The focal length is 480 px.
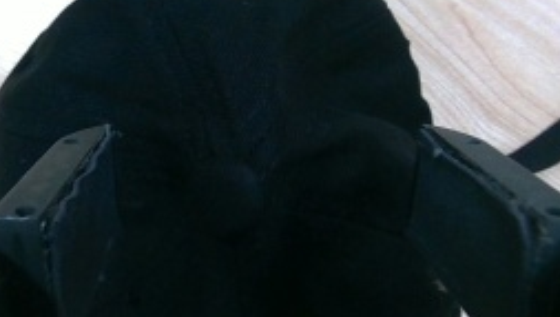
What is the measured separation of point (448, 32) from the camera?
22.7cm

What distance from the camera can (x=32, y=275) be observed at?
65mm

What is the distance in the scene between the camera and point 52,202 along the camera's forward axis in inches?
2.68

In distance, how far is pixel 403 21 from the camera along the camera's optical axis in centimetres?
22.5

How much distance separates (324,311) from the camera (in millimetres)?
134

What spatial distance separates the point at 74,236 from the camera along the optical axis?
7.3 centimetres

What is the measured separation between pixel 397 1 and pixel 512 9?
54 millimetres

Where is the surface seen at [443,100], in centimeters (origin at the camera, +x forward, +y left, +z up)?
(22.5, -7.3, 2.6)

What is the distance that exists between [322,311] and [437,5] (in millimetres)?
158

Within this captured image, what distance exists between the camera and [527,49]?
9.15 inches

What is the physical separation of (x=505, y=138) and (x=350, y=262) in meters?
0.147

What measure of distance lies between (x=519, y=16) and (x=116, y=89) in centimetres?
20.0

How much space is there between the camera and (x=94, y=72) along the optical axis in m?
0.110

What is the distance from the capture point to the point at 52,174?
75 mm

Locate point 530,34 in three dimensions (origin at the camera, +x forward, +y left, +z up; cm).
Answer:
(23.3, -11.5, 5.8)

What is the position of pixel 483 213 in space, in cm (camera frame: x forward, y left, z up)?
(8.1, -3.2, -0.9)
